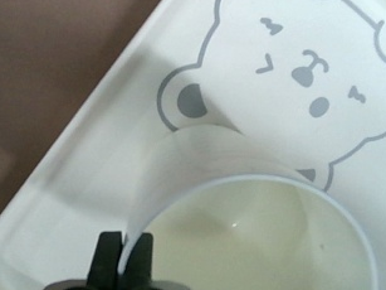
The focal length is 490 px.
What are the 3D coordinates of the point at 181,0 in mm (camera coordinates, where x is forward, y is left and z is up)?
(187, 4, 57)

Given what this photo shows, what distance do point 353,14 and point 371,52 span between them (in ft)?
0.06

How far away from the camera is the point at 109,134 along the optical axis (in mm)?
205

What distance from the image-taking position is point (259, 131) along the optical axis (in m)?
0.22

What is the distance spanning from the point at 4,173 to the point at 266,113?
0.382ft

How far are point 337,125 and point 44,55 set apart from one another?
130mm

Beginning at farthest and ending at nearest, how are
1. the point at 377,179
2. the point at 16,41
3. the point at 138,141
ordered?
1. the point at 377,179
2. the point at 138,141
3. the point at 16,41

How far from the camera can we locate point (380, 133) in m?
0.23

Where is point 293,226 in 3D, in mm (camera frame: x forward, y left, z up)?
(204, -40, -32)

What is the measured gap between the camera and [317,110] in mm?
216

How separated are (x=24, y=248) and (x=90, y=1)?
0.11 metres

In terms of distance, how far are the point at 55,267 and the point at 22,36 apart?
10.7 centimetres

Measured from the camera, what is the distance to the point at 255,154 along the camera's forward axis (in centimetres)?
20.0

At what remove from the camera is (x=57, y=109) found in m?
0.20

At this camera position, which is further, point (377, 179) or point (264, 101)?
point (377, 179)

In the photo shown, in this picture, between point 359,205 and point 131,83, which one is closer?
point 131,83

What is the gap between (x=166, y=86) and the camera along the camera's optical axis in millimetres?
201

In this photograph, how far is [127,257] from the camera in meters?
0.15

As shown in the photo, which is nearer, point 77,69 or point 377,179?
point 77,69

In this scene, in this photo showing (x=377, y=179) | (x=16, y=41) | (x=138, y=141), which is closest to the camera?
(x=16, y=41)

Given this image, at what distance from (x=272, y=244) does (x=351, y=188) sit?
2.01 inches

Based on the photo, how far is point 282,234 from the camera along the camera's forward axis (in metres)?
0.21

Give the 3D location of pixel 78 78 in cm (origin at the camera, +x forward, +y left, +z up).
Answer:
(19.8, 4.8, 2.7)
